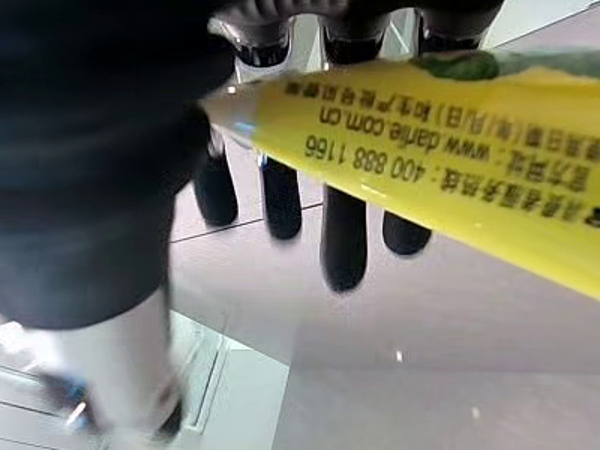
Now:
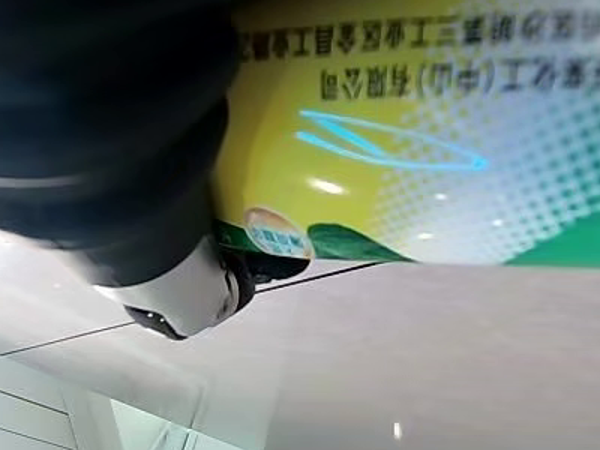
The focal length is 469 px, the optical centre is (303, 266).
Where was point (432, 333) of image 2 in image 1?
hidden
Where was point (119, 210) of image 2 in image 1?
on the gripper
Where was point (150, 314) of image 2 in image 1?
on the gripper
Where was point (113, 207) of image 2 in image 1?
on the gripper
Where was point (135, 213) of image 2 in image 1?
on the gripper
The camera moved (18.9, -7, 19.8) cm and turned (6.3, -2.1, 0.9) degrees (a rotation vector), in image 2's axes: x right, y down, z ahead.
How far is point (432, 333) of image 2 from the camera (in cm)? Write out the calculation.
Same point in image 1: hidden, so can't triangulate
Estimated depth ≈ 68.0 cm
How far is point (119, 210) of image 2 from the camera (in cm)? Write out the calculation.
Same point in image 1: it moves with the camera, so can't triangulate
Estimated depth ≈ 7.7 cm
